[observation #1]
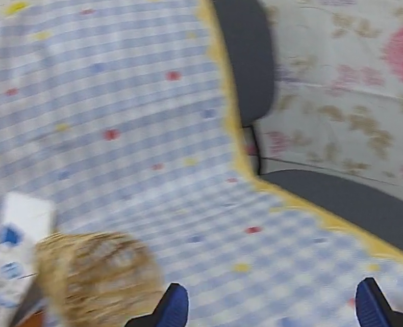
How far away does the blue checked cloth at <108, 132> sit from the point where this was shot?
Approximately 43.9cm
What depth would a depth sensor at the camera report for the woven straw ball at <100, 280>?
Approximately 21.0cm
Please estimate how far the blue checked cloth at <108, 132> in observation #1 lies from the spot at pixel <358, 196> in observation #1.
Approximately 37.3cm
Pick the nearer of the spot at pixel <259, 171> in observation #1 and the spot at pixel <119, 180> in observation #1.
The spot at pixel <119, 180> in observation #1
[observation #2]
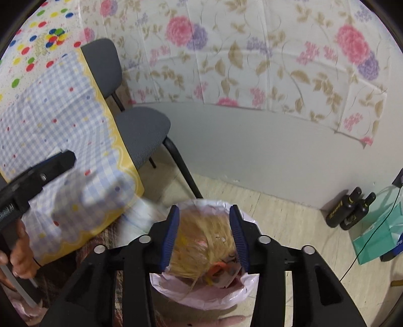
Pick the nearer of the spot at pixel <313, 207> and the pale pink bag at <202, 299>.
The pale pink bag at <202, 299>
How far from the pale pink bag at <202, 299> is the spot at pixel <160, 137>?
Approximately 35.0cm
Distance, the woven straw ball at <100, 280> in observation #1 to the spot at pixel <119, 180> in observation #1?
Approximately 26.3cm
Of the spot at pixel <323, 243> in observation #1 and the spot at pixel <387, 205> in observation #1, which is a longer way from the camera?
The spot at pixel <387, 205> in observation #1
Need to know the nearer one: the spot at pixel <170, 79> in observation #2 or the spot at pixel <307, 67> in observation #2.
The spot at pixel <307, 67> in observation #2
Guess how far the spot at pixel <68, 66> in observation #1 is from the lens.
Approximately 40.0cm
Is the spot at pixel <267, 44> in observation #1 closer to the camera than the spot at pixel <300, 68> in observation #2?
No
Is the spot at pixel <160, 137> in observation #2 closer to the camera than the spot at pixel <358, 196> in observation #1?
Yes
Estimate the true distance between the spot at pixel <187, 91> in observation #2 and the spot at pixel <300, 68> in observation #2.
Approximately 38.0cm
